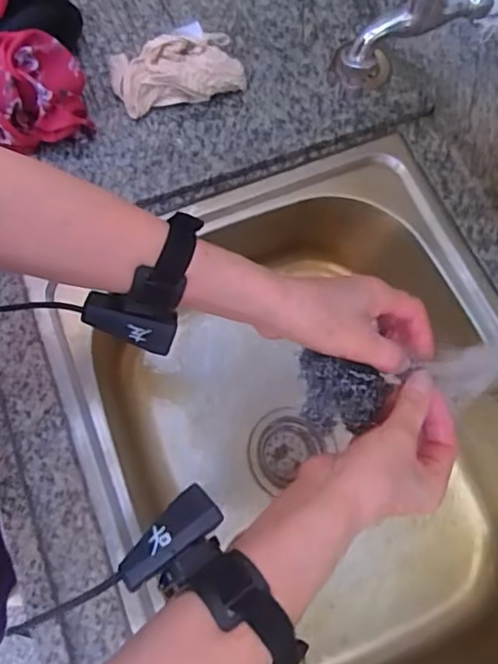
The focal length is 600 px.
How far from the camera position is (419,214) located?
687 mm

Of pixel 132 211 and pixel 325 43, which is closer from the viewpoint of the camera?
pixel 132 211

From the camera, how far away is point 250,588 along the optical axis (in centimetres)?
35.9

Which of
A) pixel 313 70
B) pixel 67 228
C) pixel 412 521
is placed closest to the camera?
pixel 67 228

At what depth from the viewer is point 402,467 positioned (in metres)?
0.435

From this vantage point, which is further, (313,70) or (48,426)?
(313,70)

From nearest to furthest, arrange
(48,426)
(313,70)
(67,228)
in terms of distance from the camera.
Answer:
1. (67,228)
2. (48,426)
3. (313,70)

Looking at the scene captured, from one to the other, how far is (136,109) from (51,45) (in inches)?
4.71

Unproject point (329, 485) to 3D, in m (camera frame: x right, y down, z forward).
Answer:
(0.049, 0.095, 0.413)

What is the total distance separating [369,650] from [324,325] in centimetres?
46.4

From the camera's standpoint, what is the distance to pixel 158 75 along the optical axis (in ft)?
2.114

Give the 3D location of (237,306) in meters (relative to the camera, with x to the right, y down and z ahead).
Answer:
(-0.009, -0.019, 0.417)

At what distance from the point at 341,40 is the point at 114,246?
1.724 feet

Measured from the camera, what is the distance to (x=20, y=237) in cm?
35.2

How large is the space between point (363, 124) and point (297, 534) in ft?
1.564

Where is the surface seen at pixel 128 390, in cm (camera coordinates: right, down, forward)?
(-13.9, 6.4, 69.0)

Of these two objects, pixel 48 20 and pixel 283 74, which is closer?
pixel 48 20

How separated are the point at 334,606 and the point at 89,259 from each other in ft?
1.796

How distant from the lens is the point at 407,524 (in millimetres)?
795

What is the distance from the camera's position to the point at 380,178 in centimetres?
69.5

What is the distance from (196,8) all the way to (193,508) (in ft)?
2.068

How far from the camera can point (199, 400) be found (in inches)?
32.06

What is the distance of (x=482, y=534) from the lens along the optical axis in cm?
77.1
